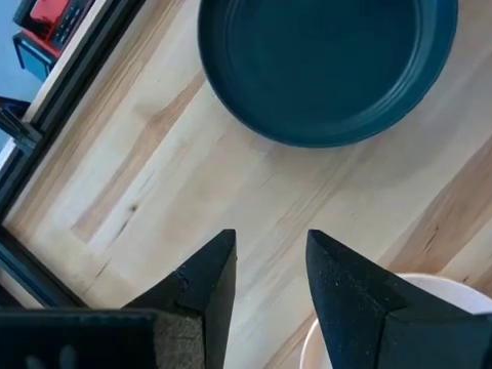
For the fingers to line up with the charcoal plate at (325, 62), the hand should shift 58 millimeters to the right.
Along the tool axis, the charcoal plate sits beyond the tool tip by 206 millimeters.
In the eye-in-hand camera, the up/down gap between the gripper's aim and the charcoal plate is 59 millimeters up.
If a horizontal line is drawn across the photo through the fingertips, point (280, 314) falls below it.
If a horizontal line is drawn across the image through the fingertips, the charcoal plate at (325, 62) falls above it.
